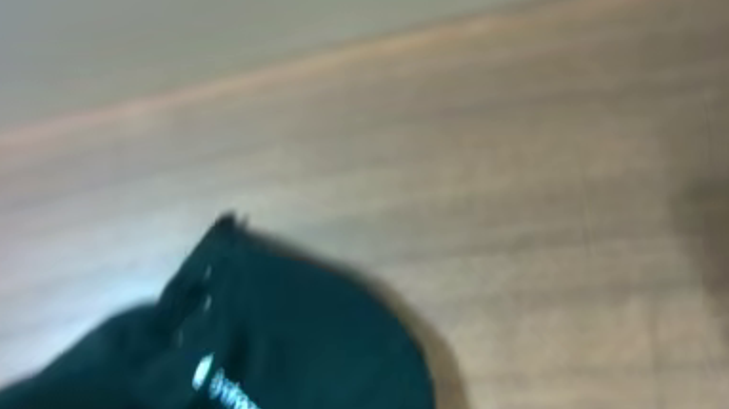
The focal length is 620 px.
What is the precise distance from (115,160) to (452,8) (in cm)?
37.2

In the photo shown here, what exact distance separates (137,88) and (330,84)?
0.707 ft

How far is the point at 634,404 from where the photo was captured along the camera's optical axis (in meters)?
0.402

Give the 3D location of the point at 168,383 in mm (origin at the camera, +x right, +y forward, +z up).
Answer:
(-152, 506, -142)

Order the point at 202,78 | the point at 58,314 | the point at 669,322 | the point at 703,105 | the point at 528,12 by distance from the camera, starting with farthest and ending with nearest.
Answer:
1. the point at 202,78
2. the point at 58,314
3. the point at 528,12
4. the point at 703,105
5. the point at 669,322

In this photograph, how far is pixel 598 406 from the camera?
0.411 metres

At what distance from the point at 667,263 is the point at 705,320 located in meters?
0.049

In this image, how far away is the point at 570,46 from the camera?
0.526m

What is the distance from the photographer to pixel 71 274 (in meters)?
0.634

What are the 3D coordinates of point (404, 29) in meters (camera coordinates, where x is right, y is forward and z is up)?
(0.041, 0.598, 0.167)

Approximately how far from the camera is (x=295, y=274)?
20.25 inches

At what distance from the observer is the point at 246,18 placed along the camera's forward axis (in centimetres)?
58.6

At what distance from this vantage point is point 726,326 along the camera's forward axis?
0.398 meters

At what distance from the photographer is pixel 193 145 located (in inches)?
25.20

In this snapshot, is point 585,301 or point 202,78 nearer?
point 585,301

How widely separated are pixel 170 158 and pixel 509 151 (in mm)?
338

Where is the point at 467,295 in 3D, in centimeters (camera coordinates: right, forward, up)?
(8.2, 47.7, -7.2)

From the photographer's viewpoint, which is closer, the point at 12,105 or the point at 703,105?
the point at 703,105

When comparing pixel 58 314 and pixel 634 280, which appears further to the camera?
pixel 58 314

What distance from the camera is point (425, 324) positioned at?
0.482 m

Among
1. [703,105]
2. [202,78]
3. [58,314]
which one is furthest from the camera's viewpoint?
[202,78]

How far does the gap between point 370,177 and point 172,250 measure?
0.199 m

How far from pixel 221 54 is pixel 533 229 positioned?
35.2cm
